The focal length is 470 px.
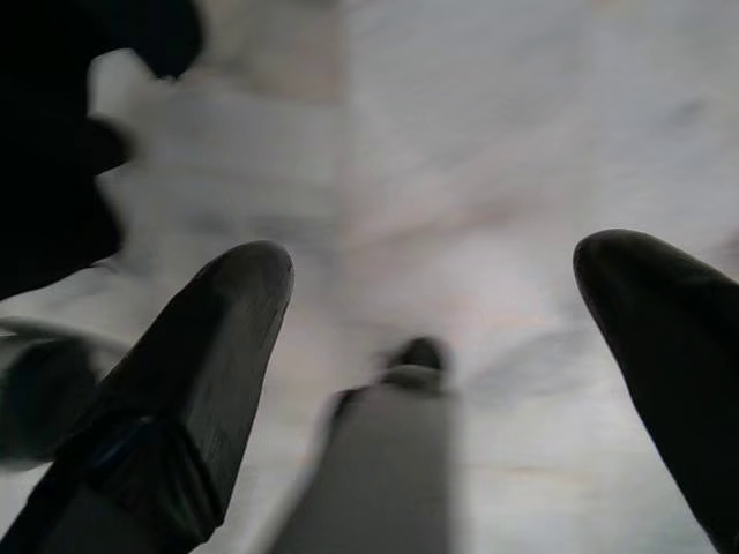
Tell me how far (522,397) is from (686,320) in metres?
0.544

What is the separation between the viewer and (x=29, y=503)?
0.060 metres

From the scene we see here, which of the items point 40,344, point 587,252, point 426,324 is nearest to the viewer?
point 587,252

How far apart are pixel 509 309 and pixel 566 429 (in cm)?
16.2

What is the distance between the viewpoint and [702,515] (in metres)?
0.070

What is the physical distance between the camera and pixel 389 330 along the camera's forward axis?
1.968 ft

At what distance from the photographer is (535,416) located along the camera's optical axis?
1.879ft

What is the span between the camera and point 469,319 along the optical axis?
583 millimetres

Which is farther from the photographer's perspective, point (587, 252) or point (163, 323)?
point (587, 252)

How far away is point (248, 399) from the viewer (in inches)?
2.88

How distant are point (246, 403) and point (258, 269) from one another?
0.027 meters

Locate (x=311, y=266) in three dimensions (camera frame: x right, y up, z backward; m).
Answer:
(-0.078, 0.011, -0.630)

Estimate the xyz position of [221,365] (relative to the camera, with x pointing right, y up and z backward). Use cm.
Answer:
(-2.1, -1.3, -6.5)

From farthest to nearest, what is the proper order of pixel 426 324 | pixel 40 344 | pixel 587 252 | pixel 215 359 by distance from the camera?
pixel 426 324 → pixel 40 344 → pixel 587 252 → pixel 215 359

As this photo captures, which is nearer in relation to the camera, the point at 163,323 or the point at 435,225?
the point at 163,323

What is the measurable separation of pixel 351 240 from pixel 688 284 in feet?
1.810

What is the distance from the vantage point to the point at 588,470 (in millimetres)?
565

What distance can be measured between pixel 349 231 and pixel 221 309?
0.554m

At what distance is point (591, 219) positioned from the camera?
567mm

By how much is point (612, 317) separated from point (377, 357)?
1.717ft

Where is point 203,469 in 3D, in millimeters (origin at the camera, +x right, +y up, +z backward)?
(-23, -27, -64)

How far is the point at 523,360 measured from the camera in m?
0.572
